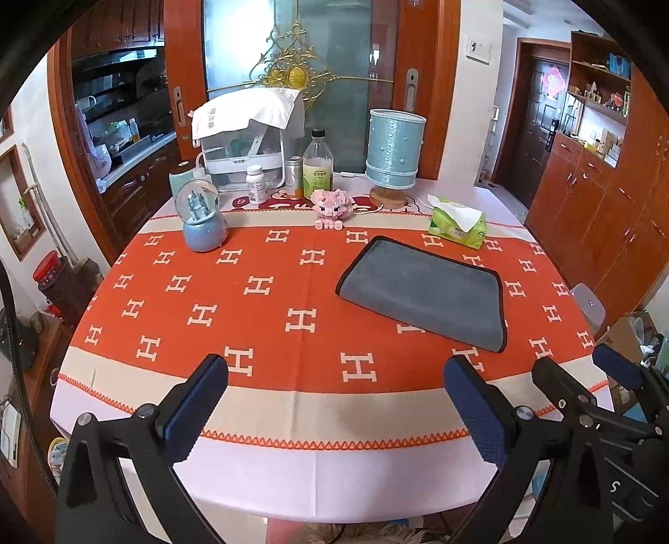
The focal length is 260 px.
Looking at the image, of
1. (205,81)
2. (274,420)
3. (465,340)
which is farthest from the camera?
(205,81)

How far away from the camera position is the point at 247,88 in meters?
0.617

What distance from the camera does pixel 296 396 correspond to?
0.314m

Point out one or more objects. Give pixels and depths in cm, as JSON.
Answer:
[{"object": "grey towel", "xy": [422, 293], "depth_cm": 42.9}, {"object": "orange patterned tablecloth", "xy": [234, 301], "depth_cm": 42.2}]

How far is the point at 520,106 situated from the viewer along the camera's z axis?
76.75 inches

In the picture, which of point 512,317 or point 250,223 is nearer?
point 512,317

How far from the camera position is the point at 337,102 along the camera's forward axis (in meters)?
0.672

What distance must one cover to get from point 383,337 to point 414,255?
20.2 cm

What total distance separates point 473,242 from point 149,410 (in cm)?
61.4

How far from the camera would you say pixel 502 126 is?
7.322ft

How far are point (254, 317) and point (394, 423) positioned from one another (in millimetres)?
266

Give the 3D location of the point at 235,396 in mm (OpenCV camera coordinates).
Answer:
(-132, 154, 308)

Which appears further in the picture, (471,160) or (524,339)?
(471,160)

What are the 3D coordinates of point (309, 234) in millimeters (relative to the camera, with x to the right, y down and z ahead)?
(-51, -108, 556)

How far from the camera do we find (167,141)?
1.443m

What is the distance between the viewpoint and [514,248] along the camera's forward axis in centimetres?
55.1

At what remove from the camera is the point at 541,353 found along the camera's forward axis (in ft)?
1.122

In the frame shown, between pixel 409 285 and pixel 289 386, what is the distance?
26.3cm
